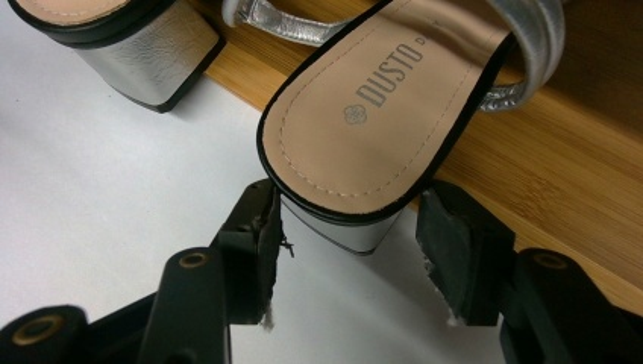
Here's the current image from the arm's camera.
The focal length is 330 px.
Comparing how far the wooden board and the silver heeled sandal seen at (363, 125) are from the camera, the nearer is the silver heeled sandal.
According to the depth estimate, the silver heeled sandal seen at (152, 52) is 129 mm from the camera.
